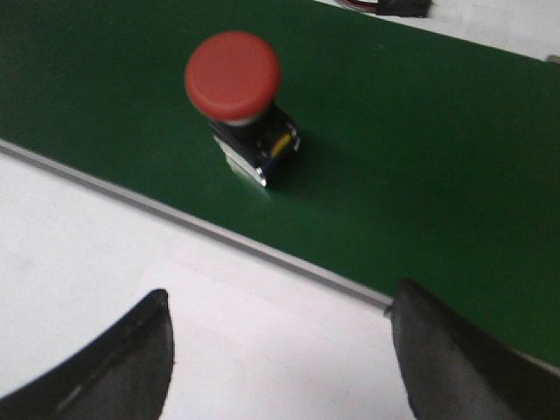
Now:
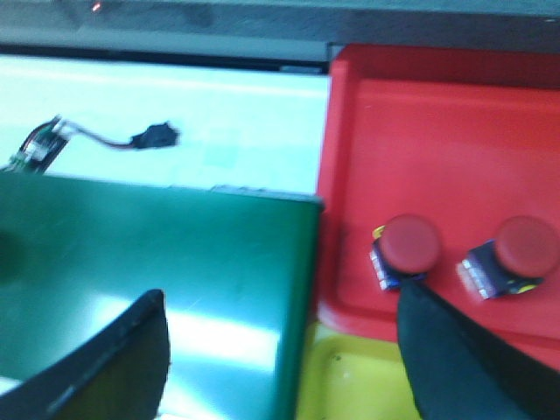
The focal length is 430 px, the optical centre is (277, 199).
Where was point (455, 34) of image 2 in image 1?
out of view
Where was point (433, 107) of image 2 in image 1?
out of view
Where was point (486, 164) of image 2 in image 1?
out of view
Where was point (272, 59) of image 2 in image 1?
out of view
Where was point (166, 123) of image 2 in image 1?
out of view
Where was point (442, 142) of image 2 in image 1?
out of view
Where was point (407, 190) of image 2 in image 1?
out of view
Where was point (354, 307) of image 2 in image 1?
out of view
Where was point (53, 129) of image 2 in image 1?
out of view
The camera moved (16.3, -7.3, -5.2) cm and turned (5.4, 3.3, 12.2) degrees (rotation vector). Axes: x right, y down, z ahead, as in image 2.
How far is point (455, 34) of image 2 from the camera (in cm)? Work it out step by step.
Same point in image 1: out of view, so can't triangulate
Depth ≈ 32.5 cm
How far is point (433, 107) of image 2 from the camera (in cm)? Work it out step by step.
Same point in image 1: out of view, so can't triangulate
Depth ≈ 38.3 cm
